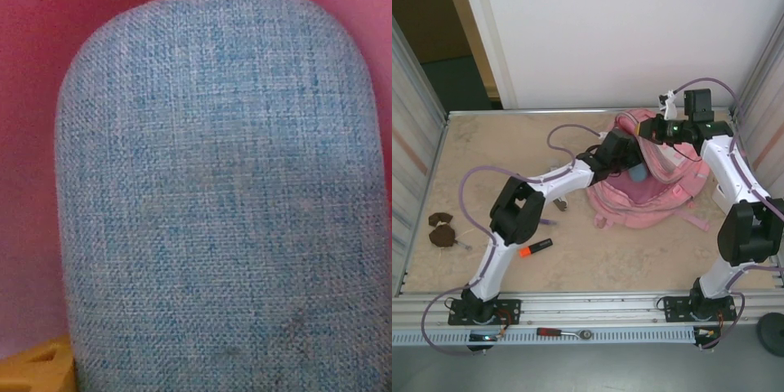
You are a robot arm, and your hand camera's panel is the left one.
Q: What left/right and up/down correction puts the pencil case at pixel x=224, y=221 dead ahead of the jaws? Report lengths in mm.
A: 4mm left, 40mm up
